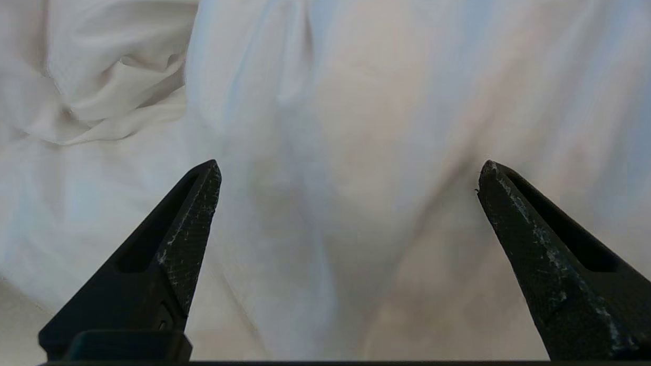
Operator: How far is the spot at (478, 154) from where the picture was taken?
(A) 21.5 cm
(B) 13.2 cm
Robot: B
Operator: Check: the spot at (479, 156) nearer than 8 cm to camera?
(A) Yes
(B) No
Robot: B
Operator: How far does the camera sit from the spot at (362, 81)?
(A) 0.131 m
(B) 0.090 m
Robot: A
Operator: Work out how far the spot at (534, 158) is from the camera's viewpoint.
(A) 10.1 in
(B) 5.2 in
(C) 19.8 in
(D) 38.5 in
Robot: B
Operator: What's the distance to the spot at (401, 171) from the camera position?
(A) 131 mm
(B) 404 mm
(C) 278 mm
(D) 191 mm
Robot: A
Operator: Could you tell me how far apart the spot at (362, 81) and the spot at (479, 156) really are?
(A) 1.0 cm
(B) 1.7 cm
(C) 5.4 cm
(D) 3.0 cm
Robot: C
